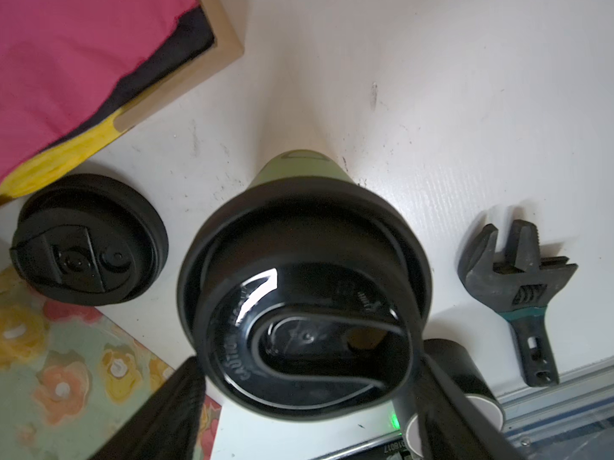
With pixel columns counted from the left edge, is the centre column minus the loose black plastic lid's column positive or negative?
A: positive B: negative

A

What sign is the loose black plastic lid's horizontal offset from centre if leftward counts as positive, positive or negative?
A: positive B: negative

A

